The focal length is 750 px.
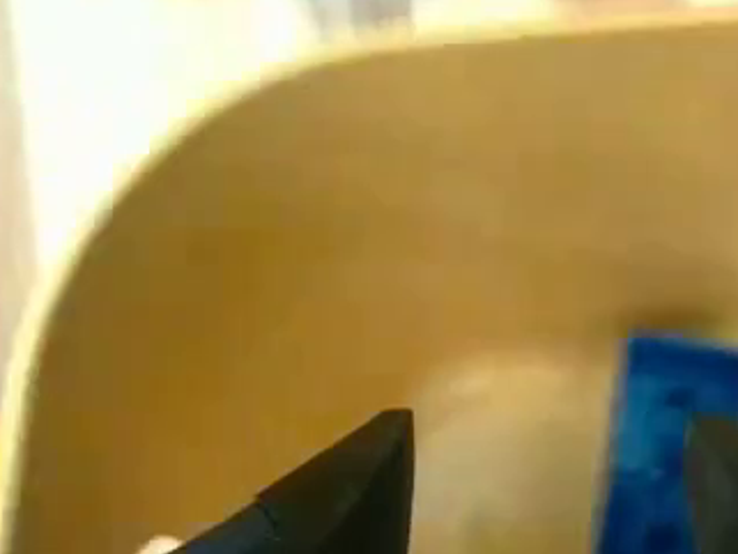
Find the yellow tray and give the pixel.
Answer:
(323,198)

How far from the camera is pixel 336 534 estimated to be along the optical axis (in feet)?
0.22

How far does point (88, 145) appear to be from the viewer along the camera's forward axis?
258 mm

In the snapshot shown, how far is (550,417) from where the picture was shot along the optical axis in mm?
190

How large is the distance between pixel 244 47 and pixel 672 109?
176 millimetres

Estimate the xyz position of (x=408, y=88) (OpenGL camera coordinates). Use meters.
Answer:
(0.007, 0.030, -0.119)

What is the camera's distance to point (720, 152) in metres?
0.13

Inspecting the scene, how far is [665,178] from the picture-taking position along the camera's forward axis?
0.440 ft

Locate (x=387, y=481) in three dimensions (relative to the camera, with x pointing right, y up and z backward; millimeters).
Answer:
(2, -23, -85)

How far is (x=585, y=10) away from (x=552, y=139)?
143 millimetres

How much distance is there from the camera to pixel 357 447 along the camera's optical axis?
0.09 meters

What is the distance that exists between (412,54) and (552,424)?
0.369ft

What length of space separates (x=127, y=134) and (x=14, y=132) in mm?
38

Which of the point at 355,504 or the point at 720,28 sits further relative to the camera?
the point at 720,28

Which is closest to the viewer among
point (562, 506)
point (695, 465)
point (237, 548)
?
point (237, 548)

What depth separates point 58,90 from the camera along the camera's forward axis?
26.8 cm

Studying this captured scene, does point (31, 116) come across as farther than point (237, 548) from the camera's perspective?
Yes

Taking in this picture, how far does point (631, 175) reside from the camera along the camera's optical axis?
13.5 cm
